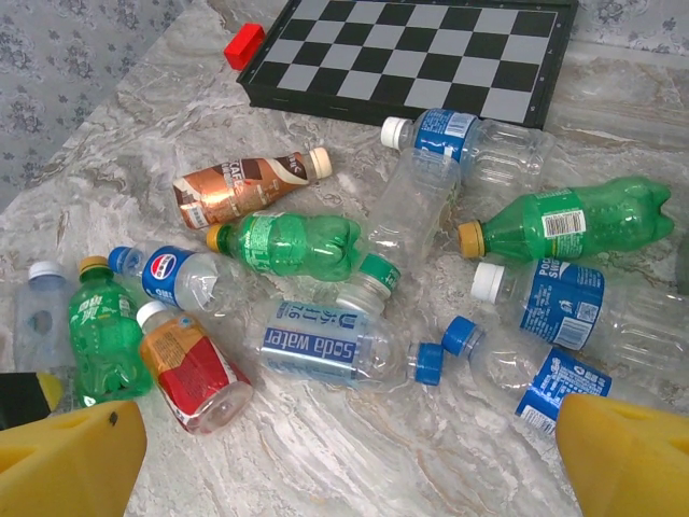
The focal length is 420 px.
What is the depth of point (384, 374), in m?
0.316
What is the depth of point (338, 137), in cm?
49.2
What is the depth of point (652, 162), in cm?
39.5
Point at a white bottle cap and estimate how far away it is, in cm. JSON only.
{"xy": [489, 274], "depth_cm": 33.2}
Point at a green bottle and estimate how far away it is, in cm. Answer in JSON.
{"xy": [614, 215], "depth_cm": 32.1}
